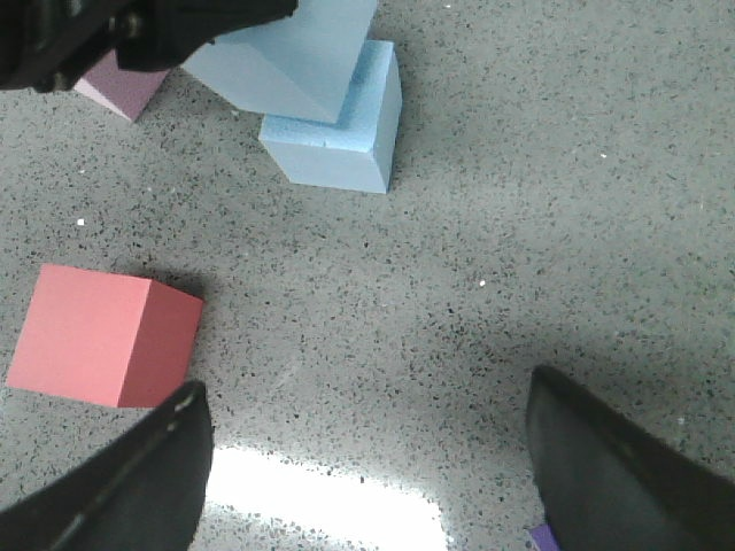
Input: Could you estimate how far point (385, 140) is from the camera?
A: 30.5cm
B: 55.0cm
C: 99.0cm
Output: A
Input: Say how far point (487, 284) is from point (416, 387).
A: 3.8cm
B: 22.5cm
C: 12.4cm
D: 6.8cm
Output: D
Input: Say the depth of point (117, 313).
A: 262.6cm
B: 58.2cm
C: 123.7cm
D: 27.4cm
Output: D
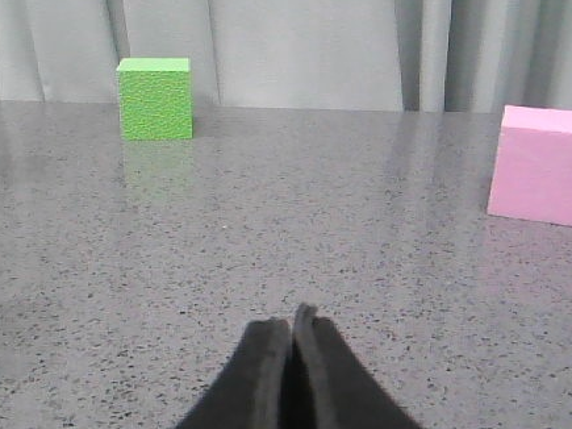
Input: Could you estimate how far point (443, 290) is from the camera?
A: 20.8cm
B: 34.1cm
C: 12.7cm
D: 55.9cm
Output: B
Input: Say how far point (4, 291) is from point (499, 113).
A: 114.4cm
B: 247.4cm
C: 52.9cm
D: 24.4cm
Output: C
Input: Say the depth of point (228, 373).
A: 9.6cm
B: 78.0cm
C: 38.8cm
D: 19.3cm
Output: A
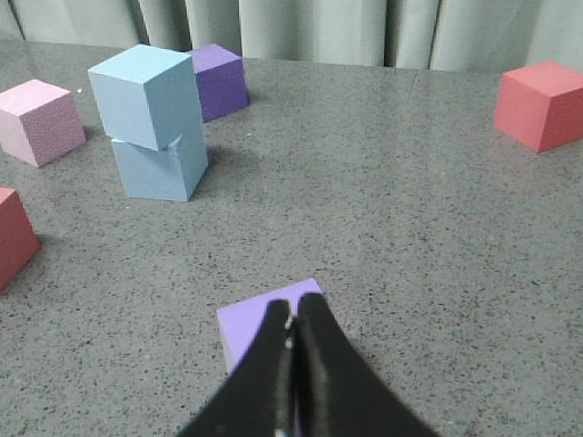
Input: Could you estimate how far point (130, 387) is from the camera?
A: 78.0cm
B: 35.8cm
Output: B
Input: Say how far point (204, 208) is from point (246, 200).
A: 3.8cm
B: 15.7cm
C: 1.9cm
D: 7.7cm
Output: A
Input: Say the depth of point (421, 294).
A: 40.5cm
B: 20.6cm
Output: A
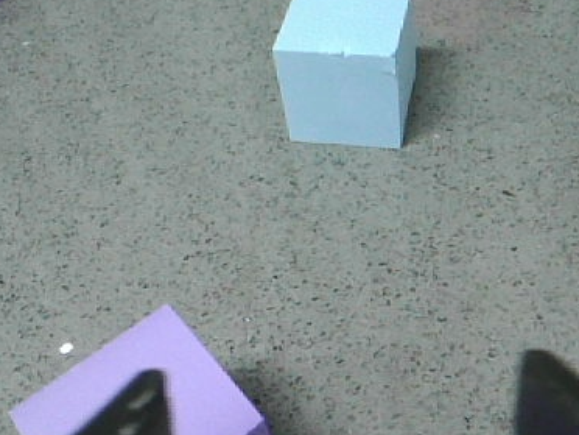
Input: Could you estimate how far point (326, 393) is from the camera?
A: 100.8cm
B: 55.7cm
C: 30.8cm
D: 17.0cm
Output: C
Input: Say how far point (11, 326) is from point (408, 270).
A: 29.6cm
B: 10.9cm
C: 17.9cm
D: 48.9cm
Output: C
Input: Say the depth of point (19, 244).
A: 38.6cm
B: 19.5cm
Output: A
